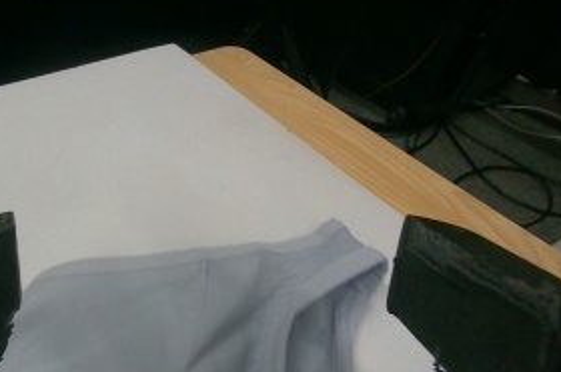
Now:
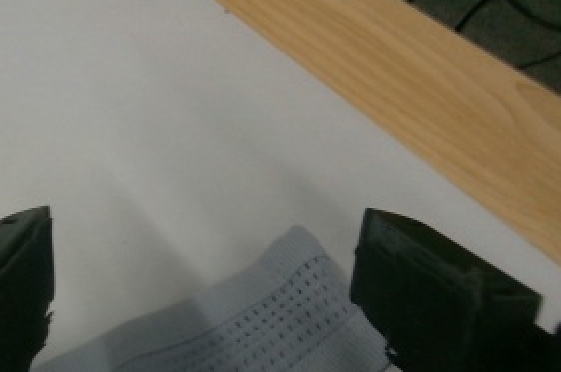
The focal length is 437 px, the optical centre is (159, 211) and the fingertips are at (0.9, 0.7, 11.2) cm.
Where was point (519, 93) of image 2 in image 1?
[457, 196]
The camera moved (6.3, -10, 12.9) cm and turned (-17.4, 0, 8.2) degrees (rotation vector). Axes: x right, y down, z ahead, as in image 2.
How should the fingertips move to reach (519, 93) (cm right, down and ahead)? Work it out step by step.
Same point in image 1: (457, 196)
Lens distortion: small
Corrected for the turn = (457, 196) rotated by (17.4, 0, -8.2) degrees = (464, 11)
Shift in y = 11 - 93 = -82 px
Pixels from centre = 11 - 211 = -200 px
Depth = (focal length * move down - pixels from centre * move ahead) / shift = (437 * (-10) - (-200) * 12.9) / (-82) = (-4370 - (-2580)) / (-82) = -1790 / (-82) = 21.8 cm
Right of the camera ~ 18.2 cm
Down from the camera ~ -6.0 cm
From the fingertips = (right, down, depth) - fingertips = (18.2, -6.0, 21.8) - (0.9, 0.7, 11.2) = (17.3, -6.7, 10.6) cm
Would the fingertips close on that exact spot? no
